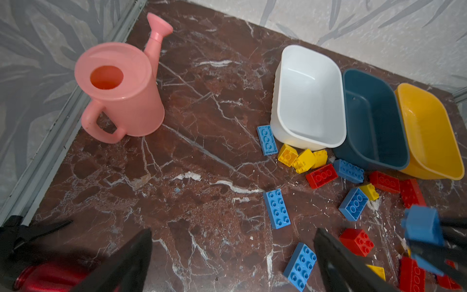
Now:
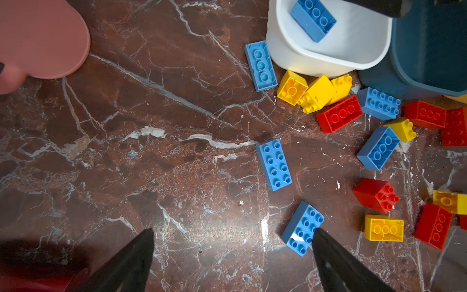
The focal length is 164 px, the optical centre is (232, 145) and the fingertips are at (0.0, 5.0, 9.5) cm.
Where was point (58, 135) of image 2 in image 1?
[131, 172]
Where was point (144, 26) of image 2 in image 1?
[196, 111]
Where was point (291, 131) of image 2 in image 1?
[288, 185]
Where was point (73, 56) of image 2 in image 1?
[153, 125]
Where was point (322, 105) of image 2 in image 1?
[308, 168]
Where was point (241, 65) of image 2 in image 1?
[254, 138]
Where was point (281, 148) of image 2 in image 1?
[281, 196]
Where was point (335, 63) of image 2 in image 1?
[313, 142]
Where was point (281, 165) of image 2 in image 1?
[282, 209]
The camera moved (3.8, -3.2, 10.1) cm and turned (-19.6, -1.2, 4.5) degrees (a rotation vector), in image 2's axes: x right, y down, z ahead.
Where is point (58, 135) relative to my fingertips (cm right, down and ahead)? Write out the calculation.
In image 1: (131, 172)
Lens distortion: small
With the camera's turn undone = (131, 172) rotated by (19.6, 1.2, -4.5) degrees = (136, 123)
Shift in x = 136 − 58 = 78 px
Pixels from centre = 136 − 232 = -96 px
Depth = (focal length × move right − pixels from centre × move ahead) ÷ shift = (164 × 3.8 − (-96) × 10.1) ÷ 78 = (623.2 − (-969.6)) ÷ 78 = 1592.8 ÷ 78 = 20.4 cm
Right of the camera ≈ -21.8 cm
Down from the camera ≈ -1.1 cm
Offset = (right, down, depth) − fingertips = (-21.8, -1.1, 20.4) − (0.0, 5.0, 9.5) = (-21.8, -6.1, 10.9) cm
If I closed now, would that point be between the fingertips? no
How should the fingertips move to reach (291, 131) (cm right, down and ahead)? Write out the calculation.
In image 1: (288, 185)
Lens distortion: small
With the camera's turn undone = (288, 185) rotated by (19.6, 1.2, -4.5) degrees = (292, 124)
Shift in y = 124 − 131 = -7 px, too small to triangulate
Depth by eye ≈ 25.9 cm
Right of the camera ≈ 9.5 cm
Down from the camera ≈ -2.0 cm
Offset = (right, down, depth) − fingertips = (9.5, -2.0, 25.9) − (0.0, 5.0, 9.5) = (9.5, -7.0, 16.4) cm
If I closed now, would that point be between the fingertips? no
